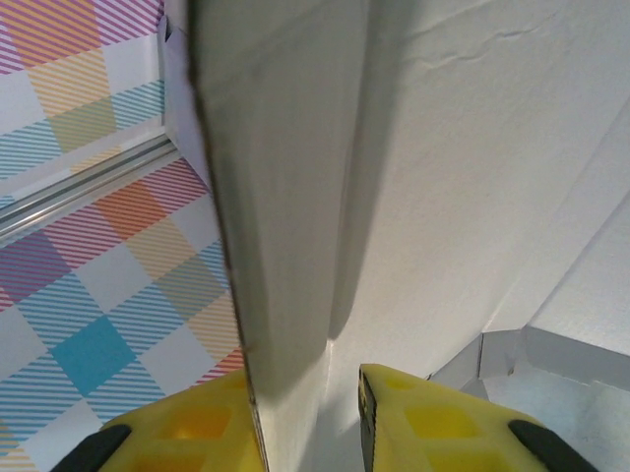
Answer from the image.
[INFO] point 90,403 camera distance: 563 millimeters
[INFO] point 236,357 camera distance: 653 millimeters
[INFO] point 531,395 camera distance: 363 millimeters
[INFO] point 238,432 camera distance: 63 millimeters
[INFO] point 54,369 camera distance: 564 millimeters
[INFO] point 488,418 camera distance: 65 millimeters
